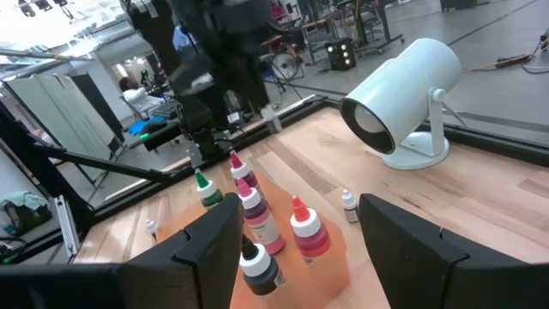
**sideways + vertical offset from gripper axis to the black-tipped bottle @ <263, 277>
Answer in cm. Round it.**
Left by 2 centimetres, then down by 14 centimetres

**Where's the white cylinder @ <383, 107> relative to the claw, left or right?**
Right

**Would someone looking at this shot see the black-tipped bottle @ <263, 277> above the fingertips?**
No

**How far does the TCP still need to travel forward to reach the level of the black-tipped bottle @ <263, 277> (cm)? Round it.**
10 centimetres

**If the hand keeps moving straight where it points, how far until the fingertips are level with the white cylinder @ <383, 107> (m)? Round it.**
0.27 metres

